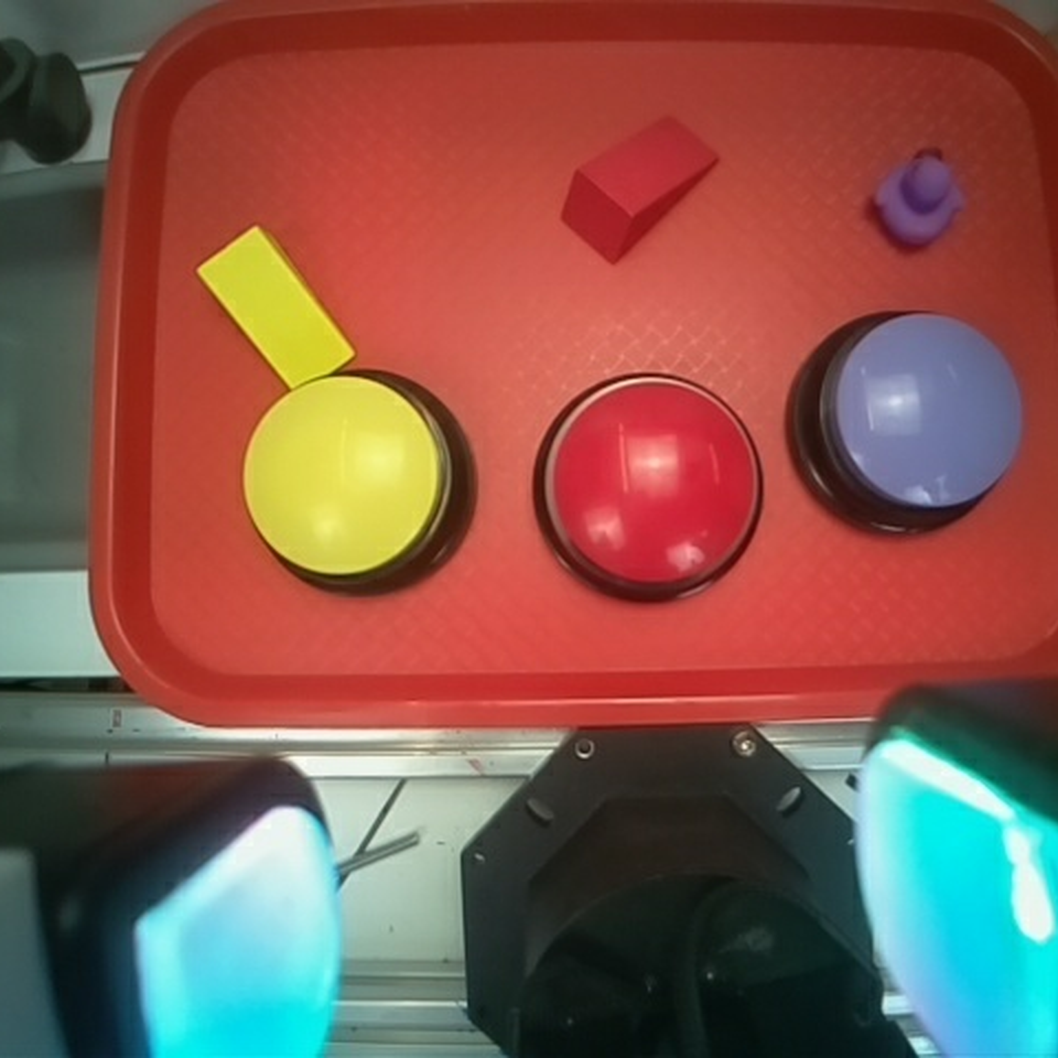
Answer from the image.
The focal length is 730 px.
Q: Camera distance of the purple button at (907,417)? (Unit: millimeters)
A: about 255 millimeters
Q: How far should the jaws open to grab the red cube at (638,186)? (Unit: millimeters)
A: about 32 millimeters
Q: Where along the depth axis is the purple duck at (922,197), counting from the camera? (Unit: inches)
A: about 10.9 inches
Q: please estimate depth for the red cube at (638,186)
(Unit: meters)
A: about 0.278 meters
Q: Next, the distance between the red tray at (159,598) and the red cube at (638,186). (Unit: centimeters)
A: about 25.0 centimeters
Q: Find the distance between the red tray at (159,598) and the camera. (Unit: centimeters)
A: about 28.4 centimeters
